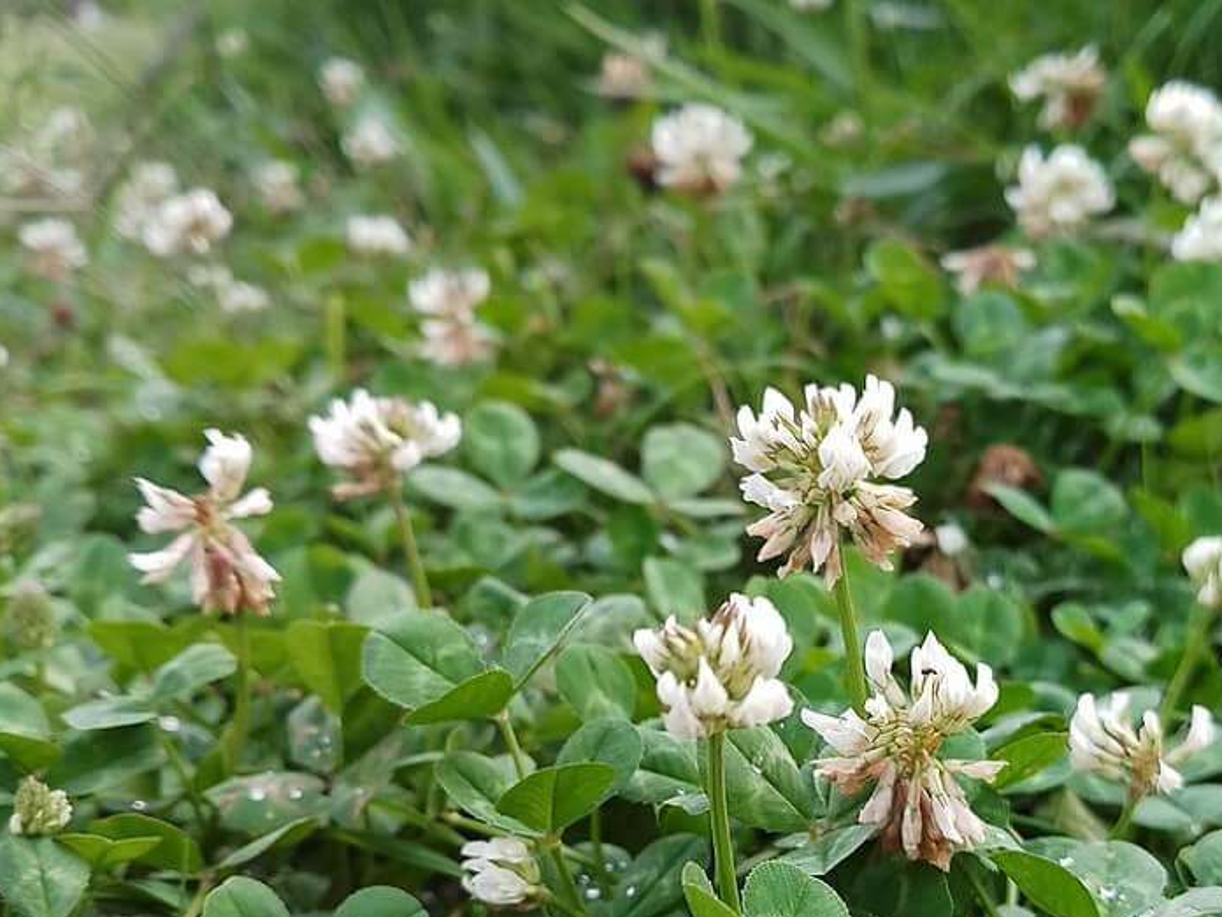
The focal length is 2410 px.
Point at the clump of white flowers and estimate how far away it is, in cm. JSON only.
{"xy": [912, 750], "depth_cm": 22.8}
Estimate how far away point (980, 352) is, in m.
0.363
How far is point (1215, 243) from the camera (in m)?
0.367
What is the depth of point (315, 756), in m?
0.276
